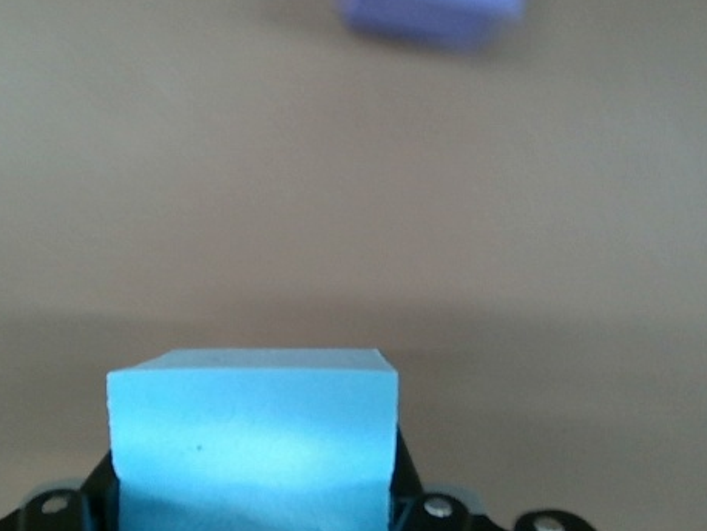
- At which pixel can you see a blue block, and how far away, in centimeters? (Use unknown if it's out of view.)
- column 253, row 453, 12.1 centimetres
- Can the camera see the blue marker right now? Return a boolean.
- false
